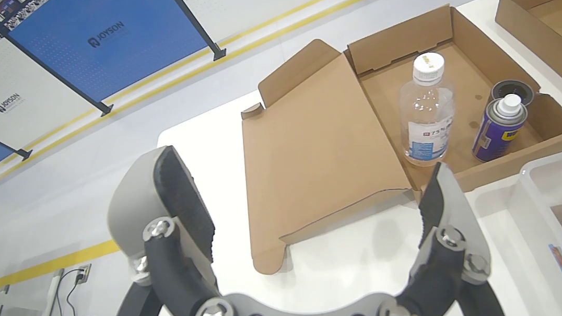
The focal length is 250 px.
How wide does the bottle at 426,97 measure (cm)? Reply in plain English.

roughly 6.2 cm

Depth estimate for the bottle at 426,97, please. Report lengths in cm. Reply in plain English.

It's 27.8 cm away.

